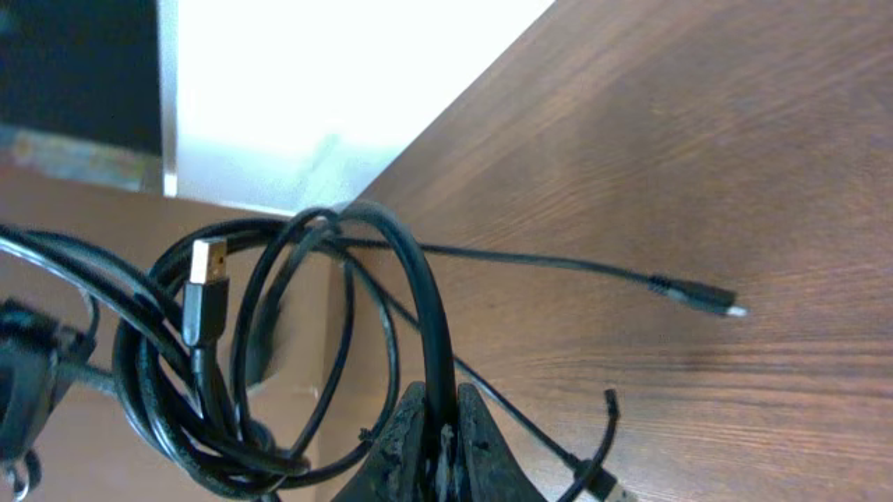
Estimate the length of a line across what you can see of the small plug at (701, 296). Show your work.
Real span ≈ 6.4 cm
Edge pixels: (649, 284), (742, 307)
Span in the image = √((742 - 649)² + (307 - 284)²) = 96 px
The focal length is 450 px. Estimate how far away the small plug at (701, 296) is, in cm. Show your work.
Distance from the camera = focal length · real span / span in the image = 450 · 6.4 / 96 = 30.0 cm
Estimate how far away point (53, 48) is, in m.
0.687
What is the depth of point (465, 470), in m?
0.063
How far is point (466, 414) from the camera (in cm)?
7.8
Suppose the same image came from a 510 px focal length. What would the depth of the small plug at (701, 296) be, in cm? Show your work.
Distance from the camera = focal length · real span / span in the image = 510 · 6.4 / 96 = 34.0 cm
